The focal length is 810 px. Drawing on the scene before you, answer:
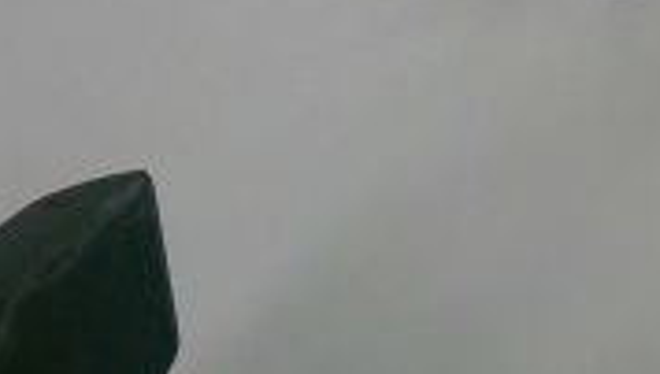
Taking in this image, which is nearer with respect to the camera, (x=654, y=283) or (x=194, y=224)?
(x=654, y=283)

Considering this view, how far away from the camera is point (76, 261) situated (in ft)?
0.256

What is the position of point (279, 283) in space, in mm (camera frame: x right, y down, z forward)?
(-12, 24, 206)

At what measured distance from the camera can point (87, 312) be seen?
0.079 m

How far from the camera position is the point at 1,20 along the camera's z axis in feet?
0.935

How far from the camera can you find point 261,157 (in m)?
0.232

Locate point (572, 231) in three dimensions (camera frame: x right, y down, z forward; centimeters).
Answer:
(6.3, 1.1, 20.0)

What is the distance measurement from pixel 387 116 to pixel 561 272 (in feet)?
0.231

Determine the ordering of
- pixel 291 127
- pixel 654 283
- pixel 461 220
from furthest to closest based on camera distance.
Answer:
pixel 291 127 > pixel 461 220 > pixel 654 283

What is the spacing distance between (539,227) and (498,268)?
1.6 centimetres

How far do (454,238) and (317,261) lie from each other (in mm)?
35

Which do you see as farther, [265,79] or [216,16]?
[216,16]

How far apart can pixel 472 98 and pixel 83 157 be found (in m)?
0.111

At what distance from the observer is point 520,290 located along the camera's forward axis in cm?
19.3

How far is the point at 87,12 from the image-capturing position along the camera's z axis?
28.1cm

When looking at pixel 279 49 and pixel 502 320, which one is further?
pixel 279 49

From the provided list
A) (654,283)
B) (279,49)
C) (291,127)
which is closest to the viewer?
(654,283)

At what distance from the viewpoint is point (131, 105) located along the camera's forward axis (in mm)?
252

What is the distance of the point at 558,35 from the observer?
0.244m

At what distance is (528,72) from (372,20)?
0.176 ft

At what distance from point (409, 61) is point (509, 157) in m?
0.048

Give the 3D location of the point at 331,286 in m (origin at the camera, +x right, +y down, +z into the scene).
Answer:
(0.001, 0.025, 0.203)

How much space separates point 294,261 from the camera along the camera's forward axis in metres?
0.209
